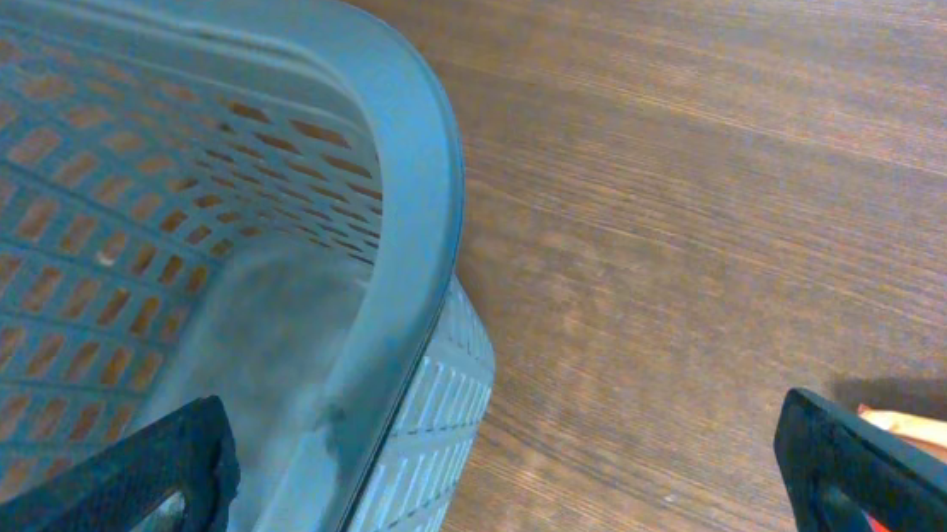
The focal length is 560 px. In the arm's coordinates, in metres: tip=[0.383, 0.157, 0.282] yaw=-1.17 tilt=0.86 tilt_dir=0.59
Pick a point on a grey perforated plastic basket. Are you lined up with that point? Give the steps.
Grey perforated plastic basket: at (197, 116)
Where the gripper would land if lowered straight down: (601, 444)
Gap right in the picture ~ -0.155 m
Gap up in the picture ~ 0.131 m
Picture right, in the arm's axes = (cos(yaw), sin(yaw)) = (cos(-1.17), sin(-1.17)) = (0.390, -0.921)
Picture up, in the arm's axes = (-sin(yaw), cos(yaw)) = (0.921, 0.390)
Move = gap right * picture right + gap up * picture up = -0.155 * (0.390, -0.921) + 0.131 * (0.921, 0.390) = (0.060, 0.194) m
Goal = tip + move = (0.383, 0.157) + (0.060, 0.194) = (0.443, 0.351) m
Length of the move = sqrt(0.060**2 + 0.194**2) = 0.203 m
Lined up (within 0.02 m)? 0.203 >= 0.02, so no
